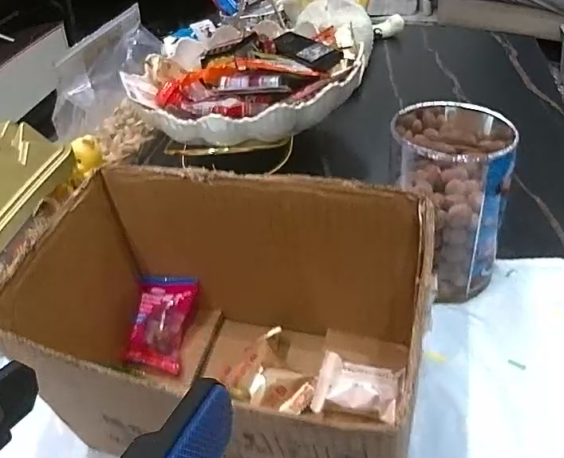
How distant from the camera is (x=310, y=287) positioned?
0.345 m

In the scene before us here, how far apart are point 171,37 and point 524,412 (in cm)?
76.9

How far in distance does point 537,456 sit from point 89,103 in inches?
23.33

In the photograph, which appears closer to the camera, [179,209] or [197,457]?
[197,457]

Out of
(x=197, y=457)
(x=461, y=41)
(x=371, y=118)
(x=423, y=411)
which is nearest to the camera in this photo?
(x=197, y=457)

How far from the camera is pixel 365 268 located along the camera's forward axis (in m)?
0.316

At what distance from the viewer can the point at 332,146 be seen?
0.606 meters

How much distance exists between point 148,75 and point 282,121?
0.221m

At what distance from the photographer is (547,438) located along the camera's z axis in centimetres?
28.1

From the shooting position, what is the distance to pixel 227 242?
343mm

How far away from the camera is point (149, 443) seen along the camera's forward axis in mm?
92

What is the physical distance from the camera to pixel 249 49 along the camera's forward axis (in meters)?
0.598

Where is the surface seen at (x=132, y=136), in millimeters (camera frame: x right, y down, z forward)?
(-211, -126, 655)

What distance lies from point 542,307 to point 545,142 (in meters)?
0.305

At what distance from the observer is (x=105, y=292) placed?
0.356m

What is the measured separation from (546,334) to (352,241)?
185 millimetres

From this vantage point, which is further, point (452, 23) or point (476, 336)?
point (452, 23)

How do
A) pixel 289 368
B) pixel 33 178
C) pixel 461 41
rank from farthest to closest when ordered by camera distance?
pixel 461 41, pixel 33 178, pixel 289 368

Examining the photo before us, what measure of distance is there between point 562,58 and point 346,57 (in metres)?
1.386

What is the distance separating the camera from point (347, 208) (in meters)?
0.289

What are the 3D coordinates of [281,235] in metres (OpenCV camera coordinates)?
(-0.001, 0.004, 0.321)

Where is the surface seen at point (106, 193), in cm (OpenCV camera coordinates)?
(-13.1, -2.6, 34.7)
